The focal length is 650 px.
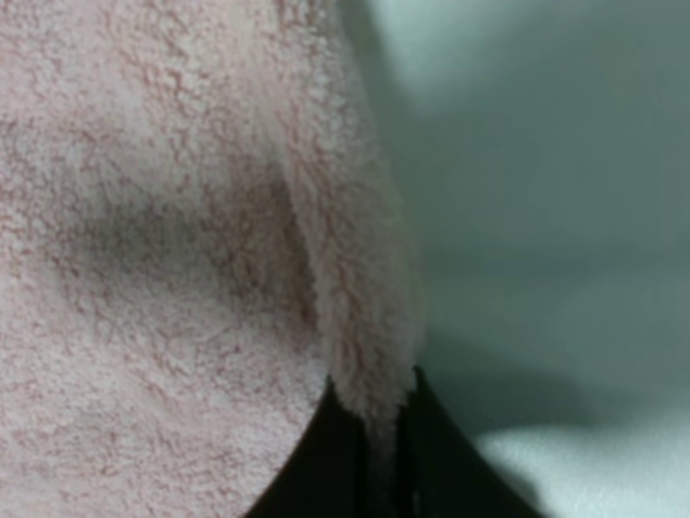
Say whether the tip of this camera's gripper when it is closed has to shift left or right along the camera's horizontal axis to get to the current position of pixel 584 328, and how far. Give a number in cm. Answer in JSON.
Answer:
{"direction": "right", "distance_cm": 3.7}

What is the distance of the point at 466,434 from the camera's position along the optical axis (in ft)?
0.398

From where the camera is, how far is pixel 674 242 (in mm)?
108

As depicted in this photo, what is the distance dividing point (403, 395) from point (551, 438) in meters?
0.032

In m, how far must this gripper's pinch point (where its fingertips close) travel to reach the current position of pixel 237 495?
0.028

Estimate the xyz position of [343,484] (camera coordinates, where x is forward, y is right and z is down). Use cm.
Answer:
(8.7, -0.1, 2.9)

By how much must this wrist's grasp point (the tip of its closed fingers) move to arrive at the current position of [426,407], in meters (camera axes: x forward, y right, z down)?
(-0.019, 0.009, -0.007)

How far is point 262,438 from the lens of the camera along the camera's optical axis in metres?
0.119

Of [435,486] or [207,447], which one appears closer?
[435,486]

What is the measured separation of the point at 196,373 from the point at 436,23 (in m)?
0.072

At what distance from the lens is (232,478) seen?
123 mm

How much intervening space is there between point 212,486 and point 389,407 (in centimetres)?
4.2

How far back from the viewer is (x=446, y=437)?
0.316 ft

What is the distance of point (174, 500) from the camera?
125 mm

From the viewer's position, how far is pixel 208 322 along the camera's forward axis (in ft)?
0.379

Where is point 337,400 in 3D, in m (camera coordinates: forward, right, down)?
(0.111, -0.002, 0.023)

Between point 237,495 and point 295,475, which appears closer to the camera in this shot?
point 295,475

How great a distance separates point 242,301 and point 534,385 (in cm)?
5.4

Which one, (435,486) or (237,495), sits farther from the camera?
(237,495)

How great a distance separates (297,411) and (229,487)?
22 millimetres

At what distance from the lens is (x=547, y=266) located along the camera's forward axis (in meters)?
0.113

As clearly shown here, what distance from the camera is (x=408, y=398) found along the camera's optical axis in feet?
0.349

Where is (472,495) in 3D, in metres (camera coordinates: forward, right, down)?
(0.083, 0.015, 0.029)
